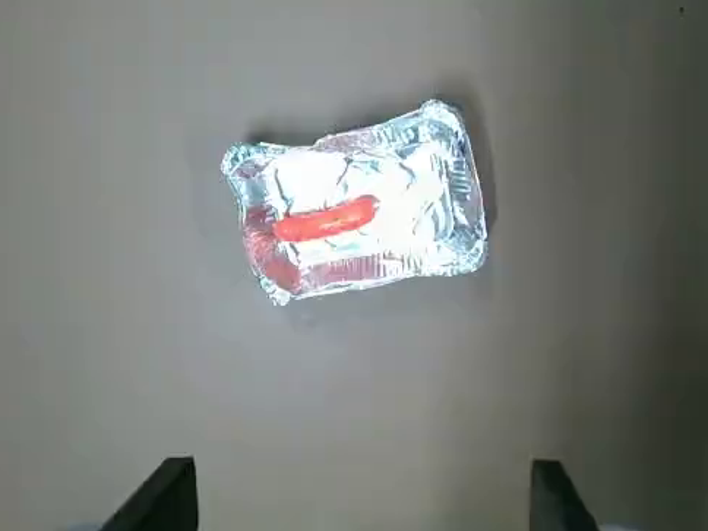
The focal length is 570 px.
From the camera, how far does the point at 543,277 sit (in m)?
0.564

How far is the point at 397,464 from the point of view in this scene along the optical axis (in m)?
0.633

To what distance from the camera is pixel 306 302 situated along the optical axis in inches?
23.45

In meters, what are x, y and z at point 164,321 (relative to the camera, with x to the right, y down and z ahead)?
(-0.200, 0.059, 0.616)

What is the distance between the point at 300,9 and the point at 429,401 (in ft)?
1.349

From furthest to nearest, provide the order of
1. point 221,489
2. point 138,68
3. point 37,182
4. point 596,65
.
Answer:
point 221,489 > point 37,182 > point 138,68 > point 596,65

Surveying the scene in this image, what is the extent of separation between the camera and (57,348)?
2.086ft

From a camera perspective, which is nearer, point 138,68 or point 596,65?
point 596,65

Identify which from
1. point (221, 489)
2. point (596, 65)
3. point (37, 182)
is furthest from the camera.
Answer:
point (221, 489)

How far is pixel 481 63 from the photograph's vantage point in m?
0.522

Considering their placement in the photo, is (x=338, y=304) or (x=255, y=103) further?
(x=338, y=304)

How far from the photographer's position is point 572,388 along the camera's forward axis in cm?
59.0

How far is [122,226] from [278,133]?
0.617 ft

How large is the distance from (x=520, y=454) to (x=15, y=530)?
2.004 feet

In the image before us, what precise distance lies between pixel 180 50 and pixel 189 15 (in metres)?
0.032

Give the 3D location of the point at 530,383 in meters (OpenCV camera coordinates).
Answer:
(0.189, 0.127, 0.594)

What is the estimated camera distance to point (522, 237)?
55.7cm

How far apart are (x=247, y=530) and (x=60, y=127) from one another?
486 millimetres

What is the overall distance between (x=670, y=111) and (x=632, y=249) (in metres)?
0.134

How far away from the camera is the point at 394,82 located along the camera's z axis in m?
0.534

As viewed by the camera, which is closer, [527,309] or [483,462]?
[527,309]

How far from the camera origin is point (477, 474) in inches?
24.67

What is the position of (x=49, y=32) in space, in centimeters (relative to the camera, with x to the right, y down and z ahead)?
(-28.2, -21.6, 55.4)
